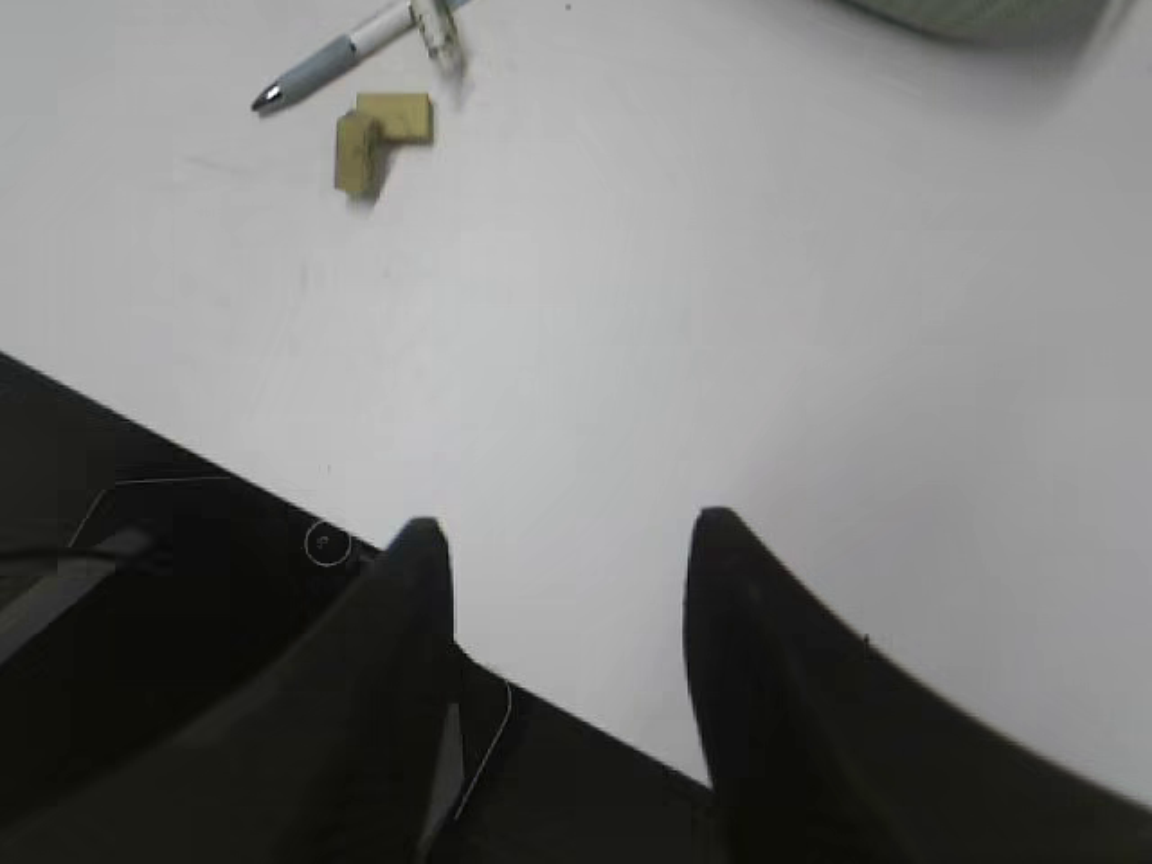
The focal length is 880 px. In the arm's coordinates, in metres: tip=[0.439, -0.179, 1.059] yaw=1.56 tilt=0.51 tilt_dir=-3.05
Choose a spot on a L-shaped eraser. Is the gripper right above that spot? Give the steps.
L-shaped eraser: at (400, 119)
Going straight down, the gripper lands at: (595, 502)
Gap right in the picture ~ -0.086 m
Gap up in the picture ~ 0.170 m
Picture right, in the arm's axes = (cos(yaw), sin(yaw)) = (cos(1.56), sin(1.56)) = (0.011, 1.000)
Picture up, in the arm's axes = (-sin(yaw), cos(yaw)) = (-1.000, 0.011)
Move = gap right * picture right + gap up * picture up = -0.086 * (0.011, 1.000) + 0.170 * (-1.000, 0.011) = (-0.171, -0.084) m
Goal = tip + move = (0.439, -0.179) + (-0.171, -0.084) = (0.268, -0.263) m
Distance to move = sqrt((-0.171)**2 + (-0.084)**2) = 0.191 m
Lined up (within 0.02 m)? 0.191 >= 0.02, so no
